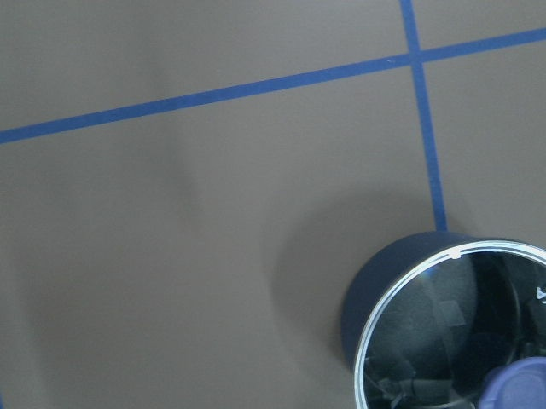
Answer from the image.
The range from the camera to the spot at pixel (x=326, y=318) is 0.343 meters.
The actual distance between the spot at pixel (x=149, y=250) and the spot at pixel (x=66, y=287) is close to 0.077 meters.
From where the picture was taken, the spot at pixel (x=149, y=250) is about 0.334 meters away.
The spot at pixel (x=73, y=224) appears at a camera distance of 0.331 meters.
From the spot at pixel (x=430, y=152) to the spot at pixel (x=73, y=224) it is 0.306 meters.
